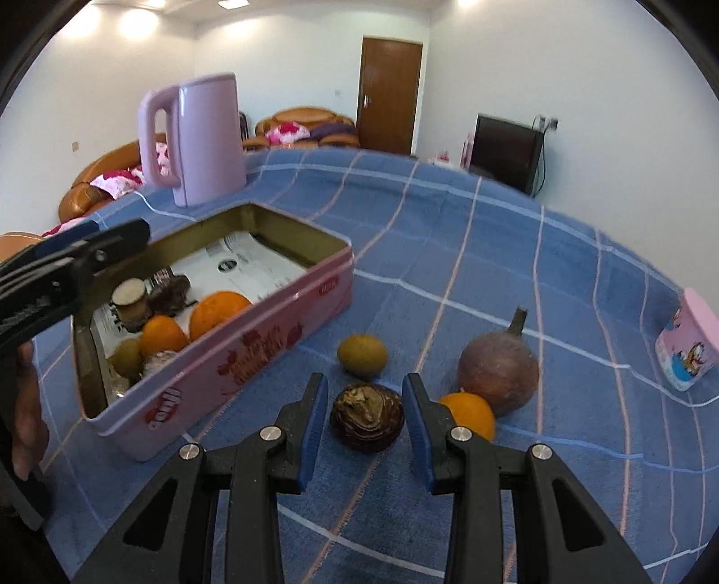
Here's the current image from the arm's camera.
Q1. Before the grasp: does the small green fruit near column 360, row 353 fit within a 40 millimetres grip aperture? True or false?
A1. True

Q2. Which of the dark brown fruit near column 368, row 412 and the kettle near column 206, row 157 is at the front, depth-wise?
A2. dark brown fruit

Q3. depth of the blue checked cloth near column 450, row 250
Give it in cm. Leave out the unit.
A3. 28.0

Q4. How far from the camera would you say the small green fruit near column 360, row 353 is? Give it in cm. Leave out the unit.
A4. 15.1

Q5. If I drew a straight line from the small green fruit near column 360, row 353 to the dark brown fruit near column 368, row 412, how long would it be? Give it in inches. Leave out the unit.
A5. 1.5

